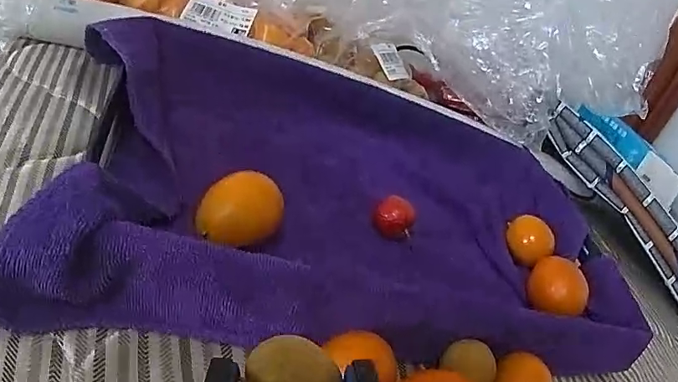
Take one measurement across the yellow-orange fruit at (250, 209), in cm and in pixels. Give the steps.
Actual span ≈ 3.7 cm
Edge pixels: (200, 201), (283, 215)
Span in the image = √((283 - 200)² + (215 - 201)²) = 84 px
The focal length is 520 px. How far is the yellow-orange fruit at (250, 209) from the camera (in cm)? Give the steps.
Depth = focal length · actual span / span in the image = 520 · 3.7 / 84 = 22.9 cm
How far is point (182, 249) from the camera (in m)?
0.170
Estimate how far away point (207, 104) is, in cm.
30.8
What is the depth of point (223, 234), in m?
0.209
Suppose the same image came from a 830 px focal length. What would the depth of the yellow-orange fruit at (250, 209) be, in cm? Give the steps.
Depth = focal length · actual span / span in the image = 830 · 3.7 / 84 = 36.6 cm
